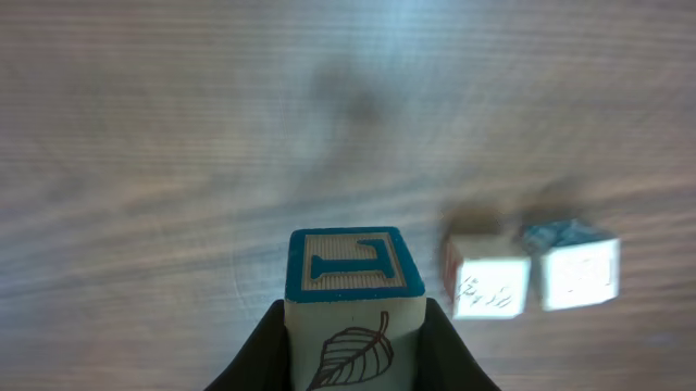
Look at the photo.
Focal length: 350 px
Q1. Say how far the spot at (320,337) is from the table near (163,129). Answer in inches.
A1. 5.7 inches

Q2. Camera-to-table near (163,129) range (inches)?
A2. 6.8 inches

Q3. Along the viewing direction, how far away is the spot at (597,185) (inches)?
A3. 6.9 inches

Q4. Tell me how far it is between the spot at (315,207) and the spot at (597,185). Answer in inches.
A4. 5.6 inches

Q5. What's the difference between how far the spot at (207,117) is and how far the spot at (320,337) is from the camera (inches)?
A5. 3.8 inches

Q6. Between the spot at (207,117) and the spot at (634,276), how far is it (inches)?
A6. 9.4 inches

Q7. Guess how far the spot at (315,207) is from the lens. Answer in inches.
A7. 7.2 inches

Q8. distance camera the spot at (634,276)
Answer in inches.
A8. 7.5 inches

